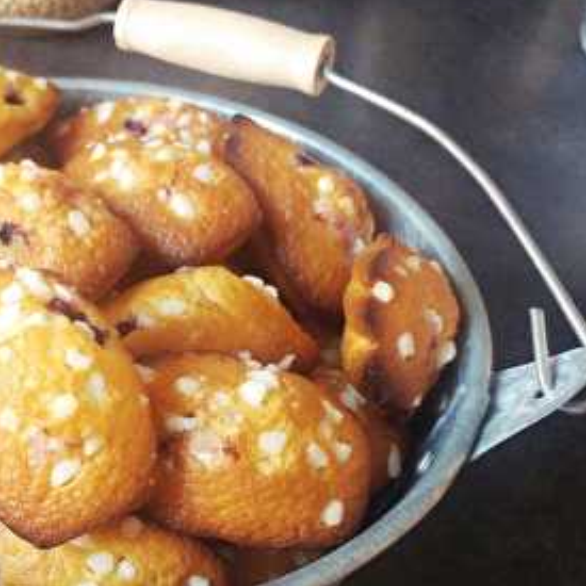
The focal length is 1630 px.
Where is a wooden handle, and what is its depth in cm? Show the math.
Pixel: (224, 43)
Edge pixels: (118, 18), (329, 67)
Apparent span = √((329 − 118)² + (67 − 18)²) = 217 px
Physical span ≈ 5.8 cm
Depth = focal length × physical span / apparent span = 1630 × 5.8 / 217 = 43.6 cm
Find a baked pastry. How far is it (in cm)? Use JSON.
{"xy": [39, 403], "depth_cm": 36.9}
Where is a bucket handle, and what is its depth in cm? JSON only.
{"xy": [235, 58], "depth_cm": 43.8}
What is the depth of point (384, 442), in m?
0.426
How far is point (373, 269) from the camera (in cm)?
42.5
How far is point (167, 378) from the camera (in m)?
0.396
